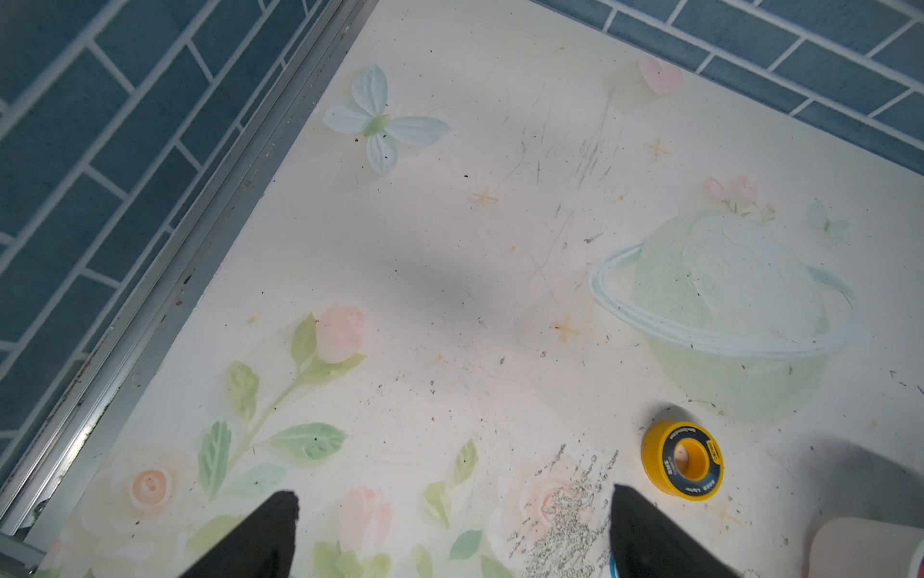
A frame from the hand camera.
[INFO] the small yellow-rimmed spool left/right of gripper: Right.
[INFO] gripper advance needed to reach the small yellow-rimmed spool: 120 millimeters.
